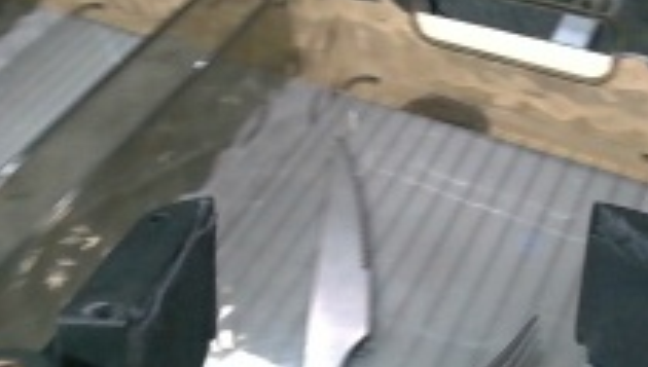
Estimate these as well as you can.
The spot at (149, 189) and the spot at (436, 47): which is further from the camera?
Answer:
It would be the spot at (436, 47).
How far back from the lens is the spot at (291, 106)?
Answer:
0.313m, roughly.
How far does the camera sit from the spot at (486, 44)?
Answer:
Roughly 0.284m.
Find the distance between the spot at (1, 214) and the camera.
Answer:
I'd estimate 0.203m.
